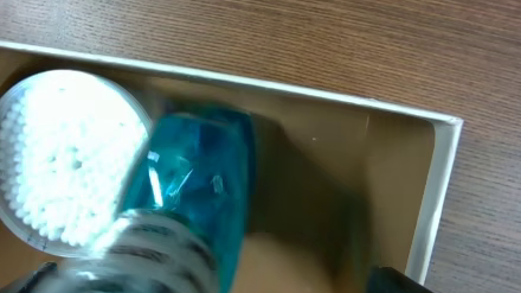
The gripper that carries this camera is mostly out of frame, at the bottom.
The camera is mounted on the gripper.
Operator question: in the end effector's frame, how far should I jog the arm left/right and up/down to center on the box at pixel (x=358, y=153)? right: 0.079 m / down: 0.031 m
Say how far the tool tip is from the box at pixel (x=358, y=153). ~0.159 m
